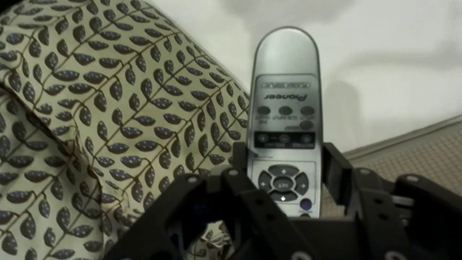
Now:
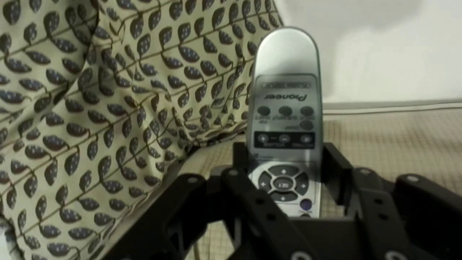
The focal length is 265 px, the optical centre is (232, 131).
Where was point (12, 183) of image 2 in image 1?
out of view
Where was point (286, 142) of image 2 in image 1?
moved
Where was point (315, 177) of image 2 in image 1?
moved
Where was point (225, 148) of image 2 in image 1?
hidden
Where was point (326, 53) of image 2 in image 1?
hidden
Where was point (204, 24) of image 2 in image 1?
[195, 158]
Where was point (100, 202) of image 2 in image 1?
out of view
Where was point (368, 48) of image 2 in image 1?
[349, 102]
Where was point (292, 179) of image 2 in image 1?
moved
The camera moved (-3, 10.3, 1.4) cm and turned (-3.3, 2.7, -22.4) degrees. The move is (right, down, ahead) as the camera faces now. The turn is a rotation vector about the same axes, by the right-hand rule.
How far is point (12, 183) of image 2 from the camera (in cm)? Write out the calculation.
In image 1: out of view, so can't triangulate
Depth by eye ≈ 23.8 cm
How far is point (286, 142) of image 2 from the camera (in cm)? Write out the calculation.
In image 1: it moved, so can't triangulate
Depth by eye ≈ 15.0 cm
